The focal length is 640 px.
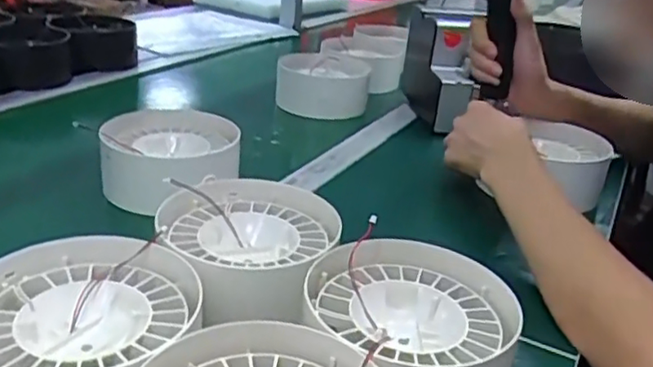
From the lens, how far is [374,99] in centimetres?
101.4

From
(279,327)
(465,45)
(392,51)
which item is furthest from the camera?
(392,51)

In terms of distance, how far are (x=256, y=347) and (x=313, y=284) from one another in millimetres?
94

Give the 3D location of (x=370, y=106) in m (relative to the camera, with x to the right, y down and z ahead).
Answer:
(0.070, -0.123, 1.013)

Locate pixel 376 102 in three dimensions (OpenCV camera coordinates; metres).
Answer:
(0.080, -0.130, 1.019)

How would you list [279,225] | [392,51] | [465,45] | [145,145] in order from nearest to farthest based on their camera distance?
1. [279,225]
2. [145,145]
3. [465,45]
4. [392,51]

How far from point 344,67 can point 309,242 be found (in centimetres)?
52.8

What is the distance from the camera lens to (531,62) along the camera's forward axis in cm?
70.0

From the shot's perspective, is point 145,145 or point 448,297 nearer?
point 448,297

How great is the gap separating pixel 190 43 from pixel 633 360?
1.07 meters

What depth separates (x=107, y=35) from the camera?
3.423ft

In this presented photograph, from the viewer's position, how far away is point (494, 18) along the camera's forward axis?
26.83 inches

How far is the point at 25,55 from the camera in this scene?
0.92 metres

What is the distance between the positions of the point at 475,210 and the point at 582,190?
4.84 inches

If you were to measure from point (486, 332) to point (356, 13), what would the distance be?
1399 millimetres

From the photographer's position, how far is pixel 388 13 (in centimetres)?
167.5

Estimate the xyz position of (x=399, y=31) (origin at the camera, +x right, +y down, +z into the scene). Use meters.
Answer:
(0.139, -0.291, 1.214)

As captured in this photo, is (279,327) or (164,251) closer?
(279,327)

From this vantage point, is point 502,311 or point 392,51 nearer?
point 502,311

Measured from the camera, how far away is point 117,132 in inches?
26.25

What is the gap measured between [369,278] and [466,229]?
0.792ft

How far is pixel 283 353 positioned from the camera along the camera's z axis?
377 millimetres

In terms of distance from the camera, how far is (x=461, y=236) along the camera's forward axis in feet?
2.19
